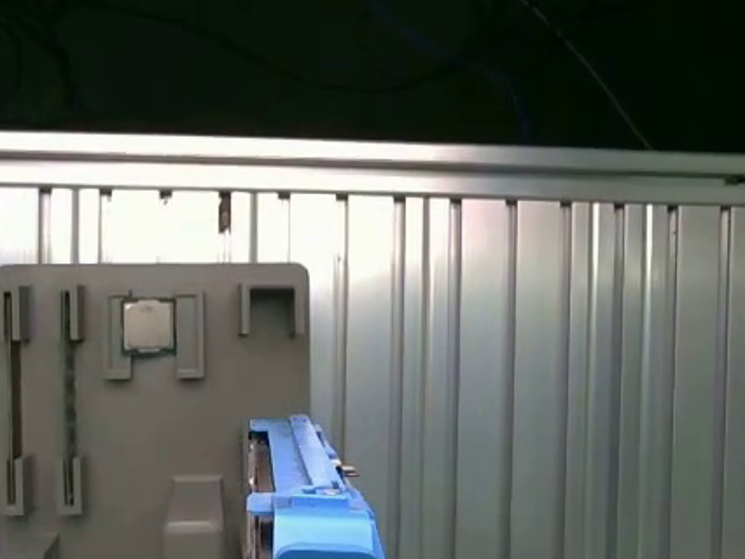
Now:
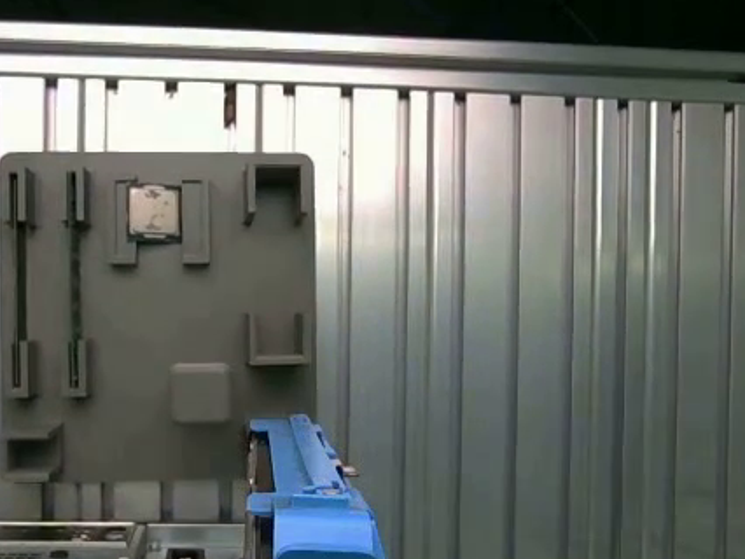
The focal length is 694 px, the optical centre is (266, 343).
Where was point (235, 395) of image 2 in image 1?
[228, 507]
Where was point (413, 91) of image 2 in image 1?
[408, 197]
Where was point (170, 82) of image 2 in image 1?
[164, 191]
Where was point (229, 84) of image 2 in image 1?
[224, 192]
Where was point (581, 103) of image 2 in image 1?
[577, 207]
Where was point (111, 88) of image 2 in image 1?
[105, 195]
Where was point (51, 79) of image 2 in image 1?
[45, 188]
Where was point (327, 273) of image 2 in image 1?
[322, 377]
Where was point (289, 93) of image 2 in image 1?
[284, 198]
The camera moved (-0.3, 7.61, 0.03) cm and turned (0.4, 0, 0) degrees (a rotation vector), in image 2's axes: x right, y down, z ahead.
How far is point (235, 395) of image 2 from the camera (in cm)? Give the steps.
Same point in image 1: (228, 507)
Lens distortion: small
Without the rotation = (228, 507) rotated by (-0.4, 0, 0) degrees = (228, 512)
Parallax in y = 512 - 395 = 117 px
Pixels from centre = 512 - 343 = 169 px
Depth = (focal length * move down - pixels from centre * move ahead) / parallax = (694 * 7.61 - 169 * 0.03) / 117 = (5281.34 - 5.07) / 117 = 5276.27 / 117 = 45.1 cm
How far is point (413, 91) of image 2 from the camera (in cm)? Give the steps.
Same point in image 1: (408, 197)
Lens distortion: small
Without the rotation = (408, 197) rotated by (-0.4, 0, 0) degrees = (408, 202)
Parallax in y = 202 - 91 = 111 px
Pixels from centre = 202 - 343 = -141 px
Depth = (focal length * move down - pixels from centre * move ahead) / parallax = (694 * 7.61 - (-141) * 0.03) / 111 = (5281.34 - (-4.23)) / 111 = 5285.57 / 111 = 47.6 cm
